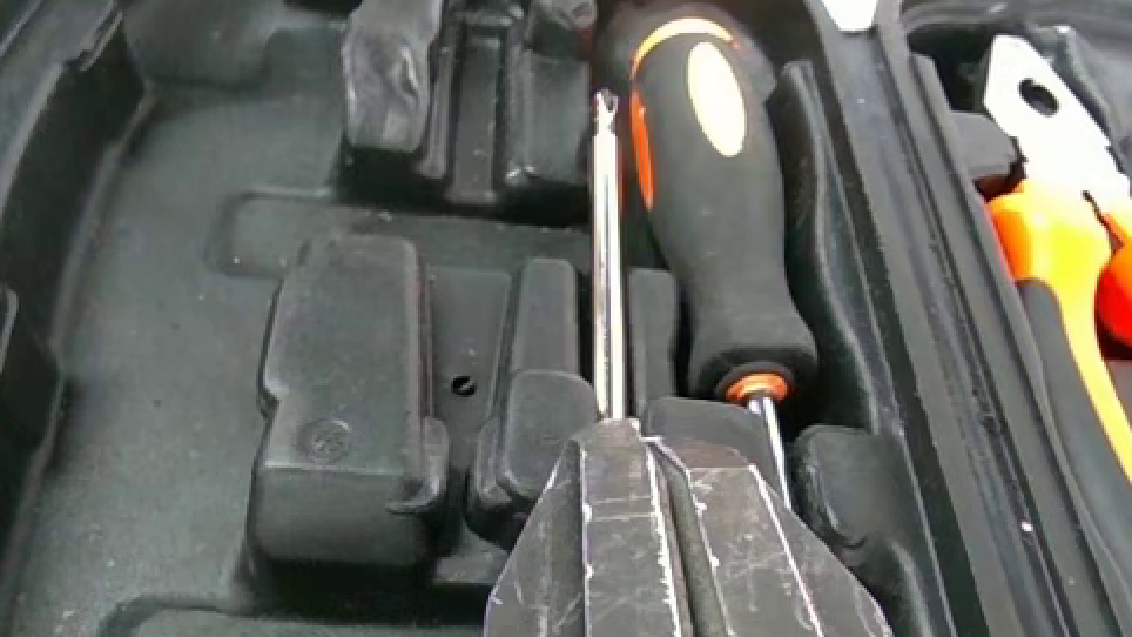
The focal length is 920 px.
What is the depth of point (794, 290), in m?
0.152
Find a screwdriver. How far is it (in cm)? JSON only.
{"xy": [698, 125], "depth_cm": 15.6}
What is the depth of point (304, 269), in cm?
12.9
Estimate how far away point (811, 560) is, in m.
0.073
